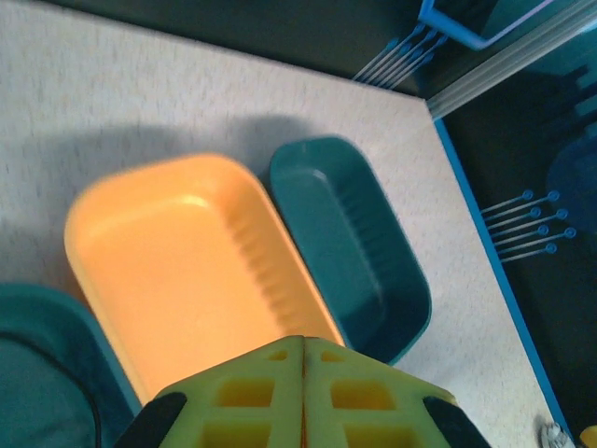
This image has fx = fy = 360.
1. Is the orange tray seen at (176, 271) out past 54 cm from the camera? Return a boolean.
False
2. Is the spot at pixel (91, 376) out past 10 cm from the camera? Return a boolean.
True
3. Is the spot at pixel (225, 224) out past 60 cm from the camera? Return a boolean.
False
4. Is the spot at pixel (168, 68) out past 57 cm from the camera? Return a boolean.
False
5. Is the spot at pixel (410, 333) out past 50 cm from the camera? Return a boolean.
False
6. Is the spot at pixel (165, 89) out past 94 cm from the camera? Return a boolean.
False
